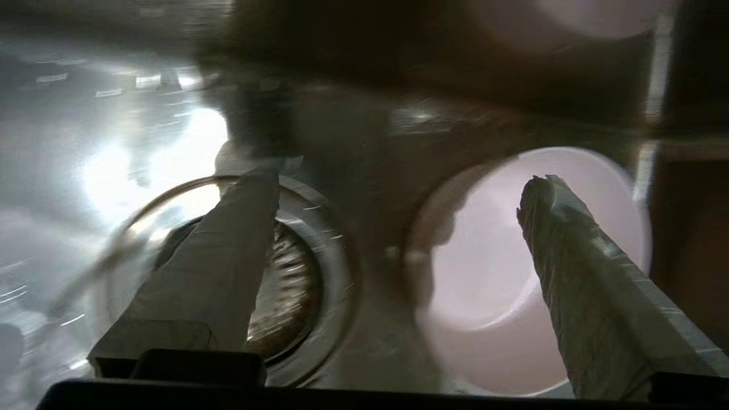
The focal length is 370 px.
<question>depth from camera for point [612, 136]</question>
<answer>23.2cm.</answer>
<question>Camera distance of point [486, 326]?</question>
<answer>22.6cm.</answer>
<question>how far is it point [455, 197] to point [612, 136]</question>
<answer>11.5cm.</answer>
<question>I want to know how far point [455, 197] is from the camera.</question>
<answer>21.0cm.</answer>
